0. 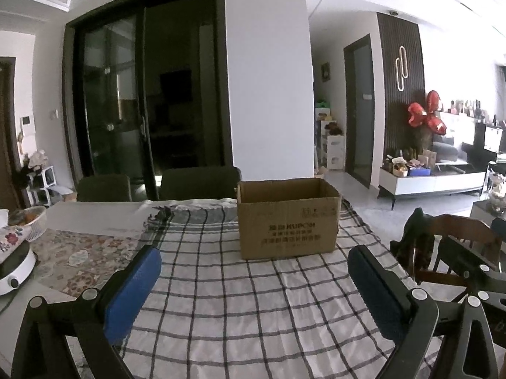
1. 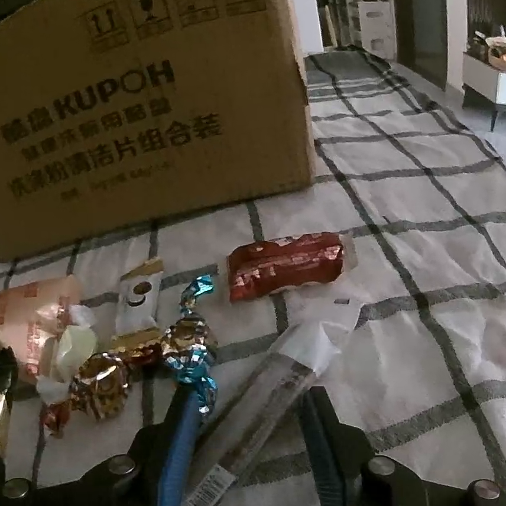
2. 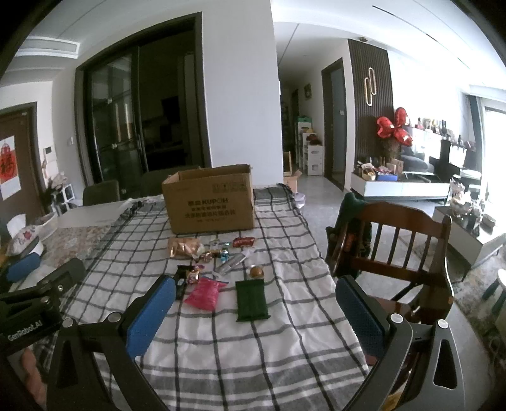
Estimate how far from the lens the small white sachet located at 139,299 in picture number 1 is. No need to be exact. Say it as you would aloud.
Sixteen centimetres.

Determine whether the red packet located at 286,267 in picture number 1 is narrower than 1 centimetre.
No.

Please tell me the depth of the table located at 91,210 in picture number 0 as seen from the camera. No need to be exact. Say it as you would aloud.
Eighty-one centimetres.

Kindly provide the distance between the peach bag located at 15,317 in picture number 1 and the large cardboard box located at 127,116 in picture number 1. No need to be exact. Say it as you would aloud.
Eleven centimetres.

